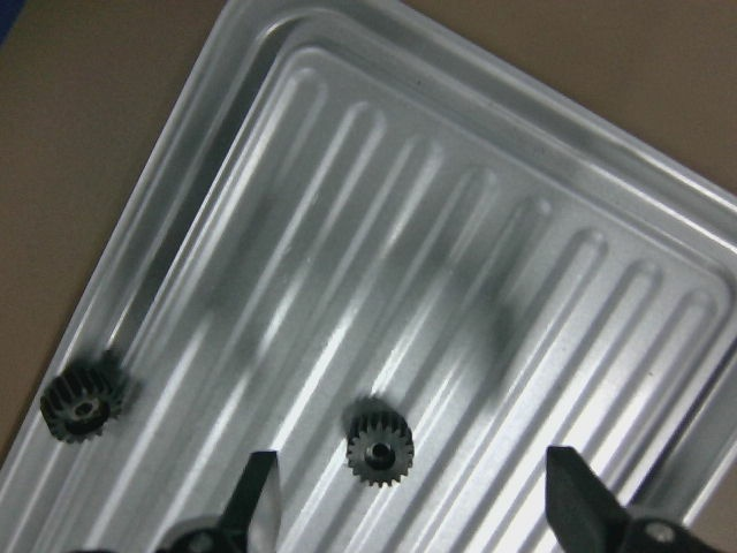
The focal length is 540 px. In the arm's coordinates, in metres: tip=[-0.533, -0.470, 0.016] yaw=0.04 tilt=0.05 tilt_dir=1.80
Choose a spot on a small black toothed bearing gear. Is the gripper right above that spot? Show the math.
Small black toothed bearing gear: pixel (378, 444)
Going straight down, the gripper lands at: (408, 459)
Gap right in the image: about -0.010 m
Gap up in the image: about 0.003 m
Image right, in the arm's axes = (cos(yaw), sin(yaw)) = (cos(0.04), sin(0.04)) = (0.999, 0.040)
Image up, in the arm's axes = (-sin(yaw), cos(yaw)) = (-0.040, 0.999)
Move = gap right * image right + gap up * image up = -0.010 * (0.999, 0.040) + 0.003 * (-0.040, 0.999) = (-0.010, 0.003) m
Goal = tip + move = (-0.533, -0.470) + (-0.010, 0.003) = (-0.543, -0.467) m
Distance to move = sqrt((-0.010)^2 + 0.003^2) = 0.010 m
Lined up (within 0.02 m)? 0.010 < 0.02, so yes
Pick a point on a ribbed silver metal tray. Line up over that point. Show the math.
Ribbed silver metal tray: pixel (461, 230)
Going straight down, the gripper lands at: (408, 459)
Gap right in the image: about 0.018 m
Gap up in the image: about 0.071 m
Image right, in the arm's axes = (cos(yaw), sin(yaw)) = (cos(0.04), sin(0.04)) = (0.999, 0.040)
Image up, in the arm's axes = (-sin(yaw), cos(yaw)) = (-0.040, 0.999)
Move = gap right * image right + gap up * image up = 0.018 * (0.999, 0.040) + 0.071 * (-0.040, 0.999) = (0.015, 0.072) m
Goal = tip + move = (-0.533, -0.470) + (0.015, 0.072) = (-0.518, -0.398) m
Distance to move = sqrt(0.015^2 + 0.072^2) = 0.074 m
Lined up before the move (within 0.02 m)? 0.074 >= 0.02, so no
